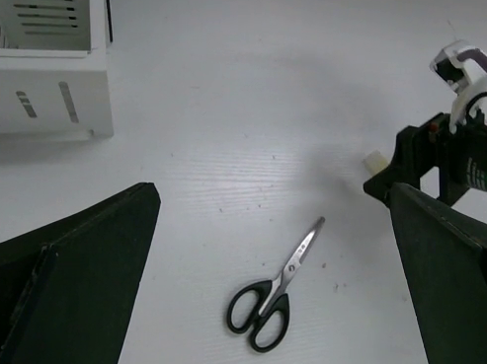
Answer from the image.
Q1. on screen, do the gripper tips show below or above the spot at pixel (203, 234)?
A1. The gripper tips appear above the spot at pixel (203, 234) in the photo.

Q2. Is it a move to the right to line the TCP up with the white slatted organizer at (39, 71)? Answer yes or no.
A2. No.

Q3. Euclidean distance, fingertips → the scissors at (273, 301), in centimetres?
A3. The scissors at (273, 301) is 28.4 cm away.

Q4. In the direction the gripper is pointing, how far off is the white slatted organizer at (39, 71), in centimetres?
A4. 13.5 cm ahead.

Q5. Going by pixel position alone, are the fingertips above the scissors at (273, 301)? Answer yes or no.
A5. Yes.

